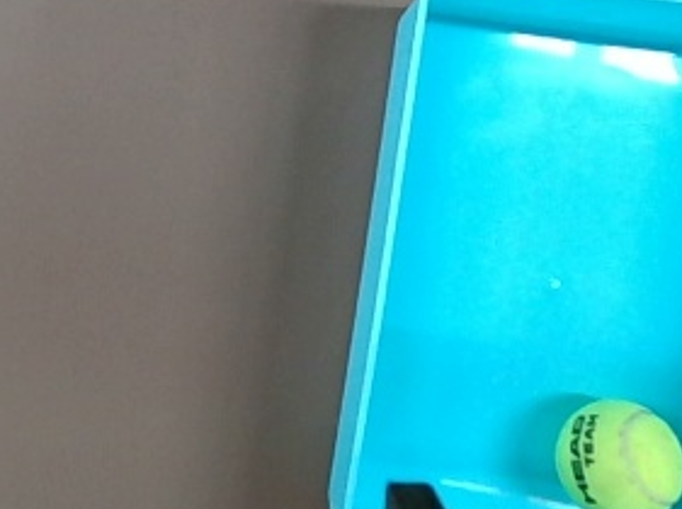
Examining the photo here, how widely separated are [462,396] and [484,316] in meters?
0.05

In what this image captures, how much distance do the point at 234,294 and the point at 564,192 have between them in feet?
0.65

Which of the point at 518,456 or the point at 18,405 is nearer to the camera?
the point at 18,405

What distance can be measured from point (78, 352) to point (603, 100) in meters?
0.34

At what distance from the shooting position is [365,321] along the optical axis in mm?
476

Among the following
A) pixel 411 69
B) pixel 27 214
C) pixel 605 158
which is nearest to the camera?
pixel 411 69

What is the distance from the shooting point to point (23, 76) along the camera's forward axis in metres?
0.52

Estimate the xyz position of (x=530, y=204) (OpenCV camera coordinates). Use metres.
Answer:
(0.106, -0.030, 0.566)

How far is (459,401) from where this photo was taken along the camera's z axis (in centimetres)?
57.7

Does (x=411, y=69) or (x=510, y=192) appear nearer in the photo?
(x=411, y=69)

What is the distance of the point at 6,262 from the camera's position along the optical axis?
536 mm

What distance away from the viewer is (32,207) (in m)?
0.53

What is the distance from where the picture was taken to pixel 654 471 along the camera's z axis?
52.7 centimetres

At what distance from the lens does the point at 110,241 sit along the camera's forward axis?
54.2cm

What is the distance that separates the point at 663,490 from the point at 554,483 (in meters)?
0.08

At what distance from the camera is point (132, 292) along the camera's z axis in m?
0.55

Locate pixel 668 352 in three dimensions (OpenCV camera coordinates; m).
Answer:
(0.185, 0.055, 0.588)

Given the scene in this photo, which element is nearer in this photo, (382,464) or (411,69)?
(411,69)

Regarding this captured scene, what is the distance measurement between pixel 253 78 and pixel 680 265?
10.56 inches

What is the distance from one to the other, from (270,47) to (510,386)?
242mm

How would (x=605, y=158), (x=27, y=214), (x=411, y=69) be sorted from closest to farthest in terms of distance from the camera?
(x=411, y=69)
(x=27, y=214)
(x=605, y=158)

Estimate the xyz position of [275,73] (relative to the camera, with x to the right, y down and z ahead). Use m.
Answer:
(-0.038, -0.105, 0.541)

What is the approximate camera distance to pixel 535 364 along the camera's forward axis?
580mm
